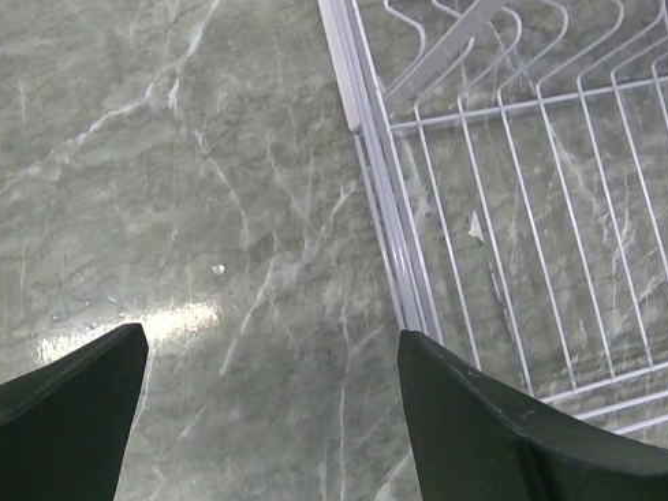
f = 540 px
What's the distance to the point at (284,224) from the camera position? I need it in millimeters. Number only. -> 352
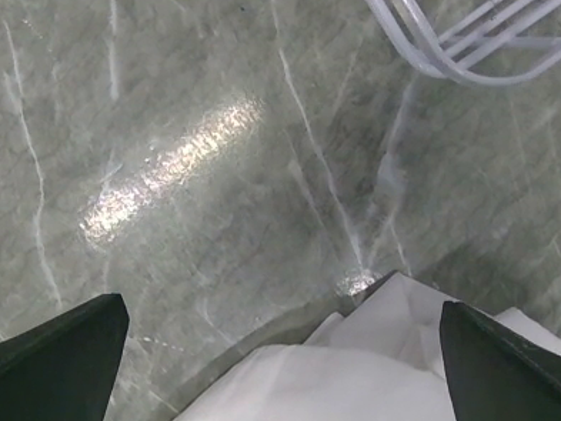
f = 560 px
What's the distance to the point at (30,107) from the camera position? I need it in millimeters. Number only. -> 262
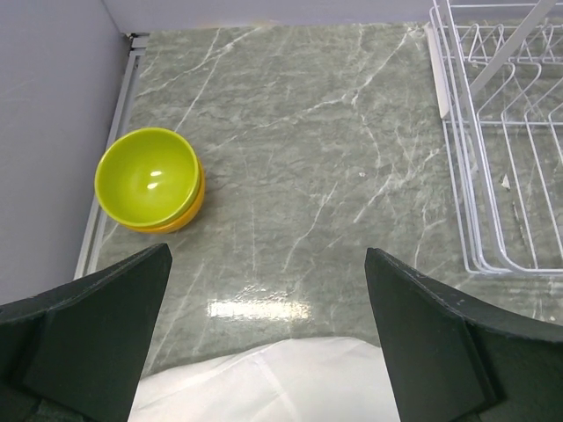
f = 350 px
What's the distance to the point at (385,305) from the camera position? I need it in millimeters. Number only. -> 121
